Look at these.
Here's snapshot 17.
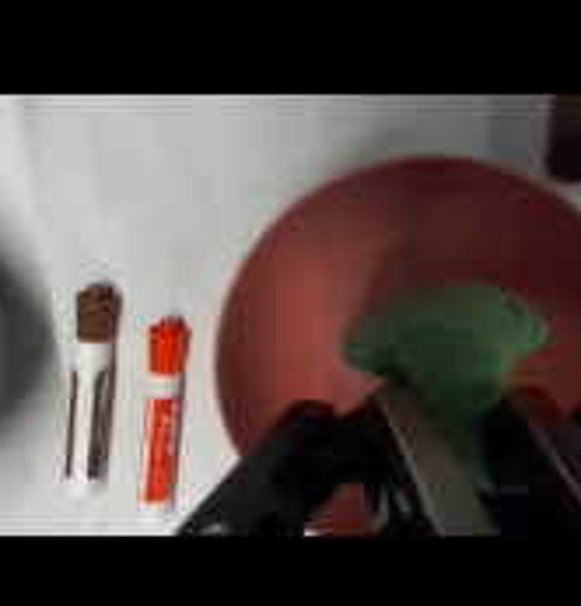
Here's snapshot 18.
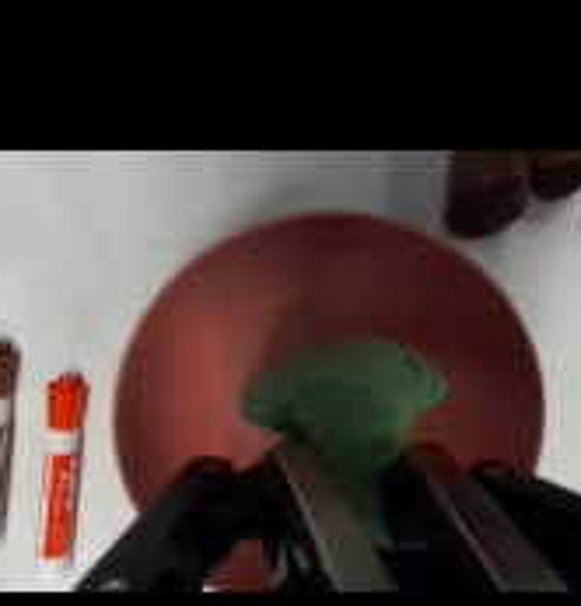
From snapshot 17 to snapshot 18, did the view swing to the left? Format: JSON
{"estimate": "no"}

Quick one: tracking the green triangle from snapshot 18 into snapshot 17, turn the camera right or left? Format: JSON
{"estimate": "right"}

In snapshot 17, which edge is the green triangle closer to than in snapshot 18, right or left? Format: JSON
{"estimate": "right"}

